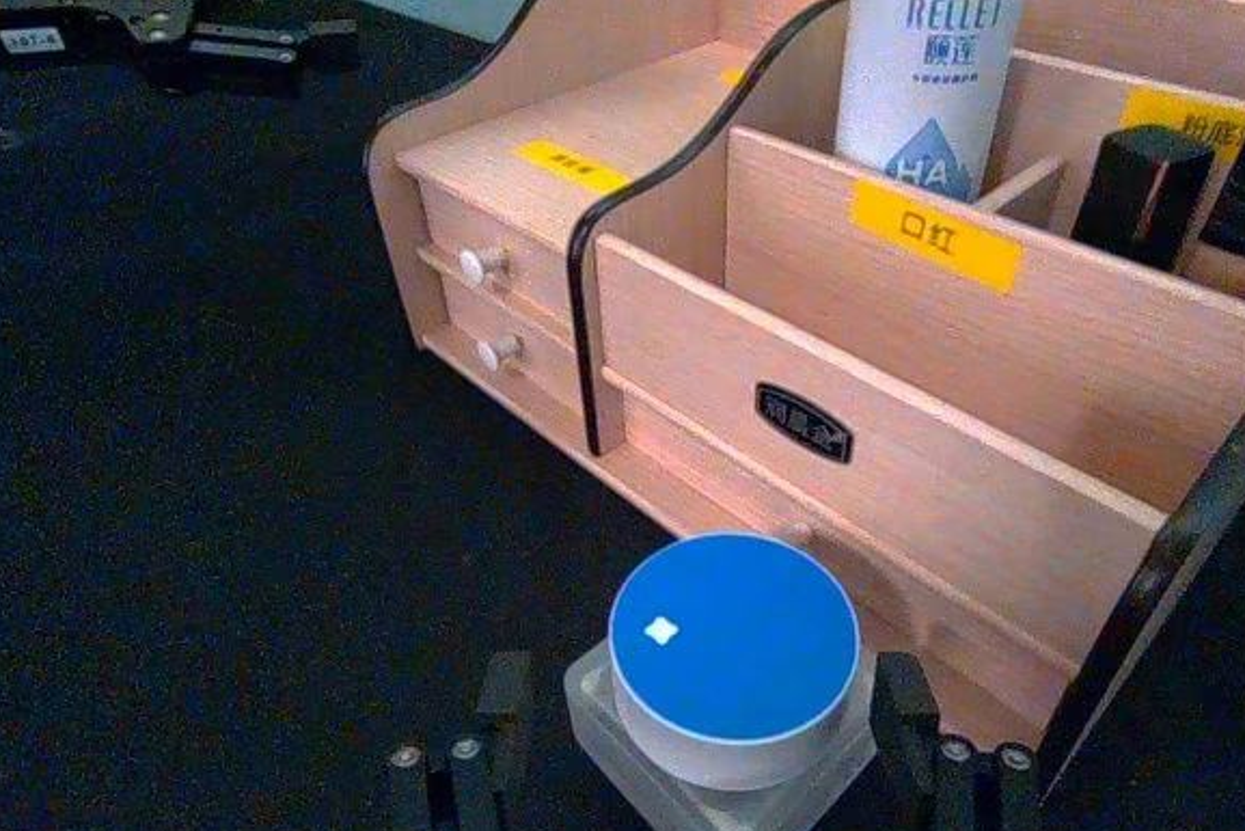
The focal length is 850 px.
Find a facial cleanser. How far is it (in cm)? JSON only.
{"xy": [935, 44], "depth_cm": 21.3}
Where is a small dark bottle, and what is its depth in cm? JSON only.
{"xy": [1144, 193], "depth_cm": 20.3}
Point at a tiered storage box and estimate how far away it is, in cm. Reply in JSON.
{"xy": [907, 413], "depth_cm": 18.6}
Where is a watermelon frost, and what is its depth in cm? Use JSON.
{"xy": [734, 639], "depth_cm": 18.1}
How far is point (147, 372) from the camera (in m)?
0.349
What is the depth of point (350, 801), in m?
0.212
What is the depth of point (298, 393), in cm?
33.6
